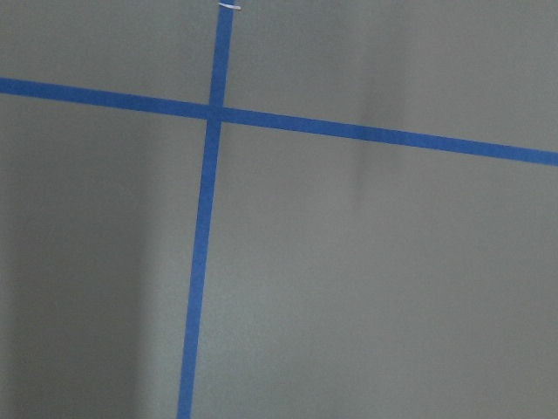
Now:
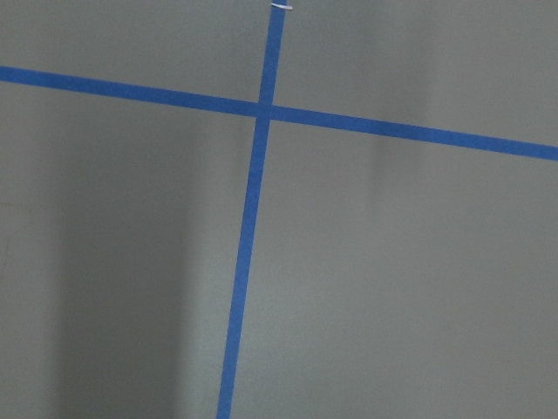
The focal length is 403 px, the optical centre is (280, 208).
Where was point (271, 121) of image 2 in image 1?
[222, 124]
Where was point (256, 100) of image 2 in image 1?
[206, 102]
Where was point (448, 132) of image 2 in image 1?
[400, 131]
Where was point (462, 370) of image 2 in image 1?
[419, 365]
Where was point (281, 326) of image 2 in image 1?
[239, 331]
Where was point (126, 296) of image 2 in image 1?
[77, 306]
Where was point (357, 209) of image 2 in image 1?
[312, 210]
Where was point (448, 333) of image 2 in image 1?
[405, 330]
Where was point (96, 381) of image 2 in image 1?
[49, 395]
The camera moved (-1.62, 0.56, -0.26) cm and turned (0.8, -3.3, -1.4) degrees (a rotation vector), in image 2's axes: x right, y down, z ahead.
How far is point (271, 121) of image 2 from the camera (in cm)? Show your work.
Same point in image 1: (222, 124)
Lens distortion: small
Corrected for the turn = (222, 124) rotated by (-0.8, 3.3, 1.4) degrees = (248, 129)
Parallax in x = 248 - 271 = -23 px
Pixels from centre = 248 - 280 = -32 px
Depth = (focal length × move right - pixels from centre × move ahead) / parallax = (403 × (-1.62) - (-32) × (-0.26)) / (-23) = (-652.86 - 8.32) / (-23) = -661.18 / (-23) = 28.7 cm
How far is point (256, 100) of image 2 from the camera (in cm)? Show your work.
Same point in image 1: (206, 102)
Lens distortion: small
Corrected for the turn = (206, 102) rotated by (-0.8, 3.3, 1.4) degrees = (232, 107)
Parallax in x = 232 - 256 = -24 px
Pixels from centre = 232 - 280 = -48 px
Depth = (focal length × move right - pixels from centre × move ahead) / parallax = (403 × (-1.62) - (-48) × (-0.26)) / (-24) = (-652.86 - 12.48) / (-24) = -665.34 / (-24) = 27.7 cm
